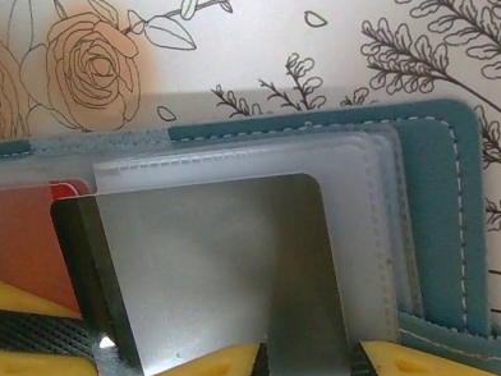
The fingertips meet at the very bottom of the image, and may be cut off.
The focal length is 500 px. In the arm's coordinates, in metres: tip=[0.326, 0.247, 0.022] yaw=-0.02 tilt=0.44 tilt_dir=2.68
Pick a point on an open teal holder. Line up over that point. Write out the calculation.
Open teal holder: pixel (450, 212)
Where the gripper would land: (314, 363)
Offset right in the picture ≈ 0.022 m
Offset up in the picture ≈ 0.030 m
Picture right, in the arm's axes = (cos(yaw), sin(yaw)) = (cos(-0.02), sin(-0.02)) = (1.000, -0.020)
Picture up, in the arm's axes = (-sin(yaw), cos(yaw)) = (0.020, 1.000)
Move = offset right · picture right + offset up · picture up = 0.022 · (1.000, -0.020) + 0.030 · (0.020, 1.000) = (0.023, 0.030) m
Goal = tip + move = (0.326, 0.247) + (0.023, 0.030) = (0.349, 0.277) m
Distance to move = √(0.023² + 0.030²) = 0.038 m
Lined up before the move (within 0.02 m)? 0.038 ≥ 0.02, so no
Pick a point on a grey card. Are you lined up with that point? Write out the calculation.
Grey card: pixel (214, 265)
Where the gripper would land: (314, 363)
Offset right in the picture ≈ -0.018 m
Offset up in the picture ≈ 0.019 m
Picture right, in the arm's axes = (cos(yaw), sin(yaw)) = (cos(-0.02), sin(-0.02)) = (1.000, -0.020)
Picture up, in the arm's axes = (-sin(yaw), cos(yaw)) = (0.020, 1.000)
Move = offset right · picture right + offset up · picture up = -0.018 · (1.000, -0.020) + 0.019 · (0.020, 1.000) = (-0.018, 0.019) m
Goal = tip + move = (0.326, 0.247) + (-0.018, 0.019) = (0.308, 0.266) m
Distance to move = √((-0.018)² + 0.019²) = 0.026 m
Lined up (within 0.02 m)? 0.026 ≥ 0.02, so no
